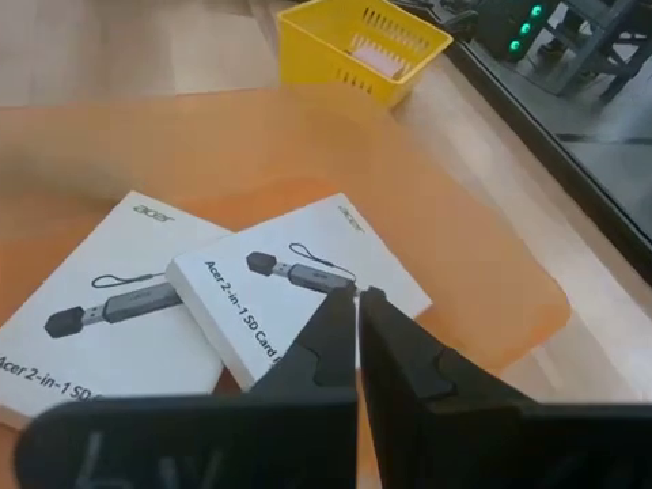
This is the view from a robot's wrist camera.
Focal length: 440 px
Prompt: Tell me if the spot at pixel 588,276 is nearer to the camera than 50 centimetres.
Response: yes

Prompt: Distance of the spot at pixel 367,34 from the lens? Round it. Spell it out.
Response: forty-four centimetres

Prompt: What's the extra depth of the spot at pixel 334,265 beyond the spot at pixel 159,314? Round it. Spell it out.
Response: five centimetres

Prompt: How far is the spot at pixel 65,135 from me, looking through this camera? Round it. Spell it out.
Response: twenty-seven centimetres

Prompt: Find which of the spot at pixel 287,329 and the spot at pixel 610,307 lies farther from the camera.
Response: the spot at pixel 610,307

